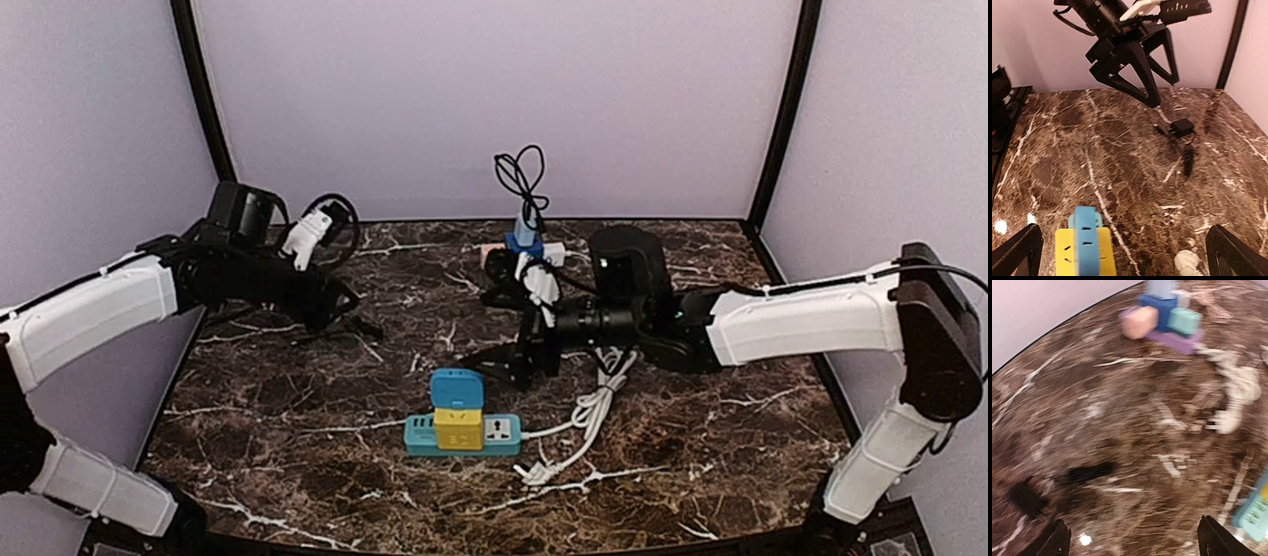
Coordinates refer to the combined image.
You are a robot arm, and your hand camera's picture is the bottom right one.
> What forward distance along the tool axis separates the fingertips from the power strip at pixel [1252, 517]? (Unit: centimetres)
About 7.8 centimetres, forward only.
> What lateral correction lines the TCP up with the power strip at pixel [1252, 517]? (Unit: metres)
Best guess: 0.154 metres to the right.
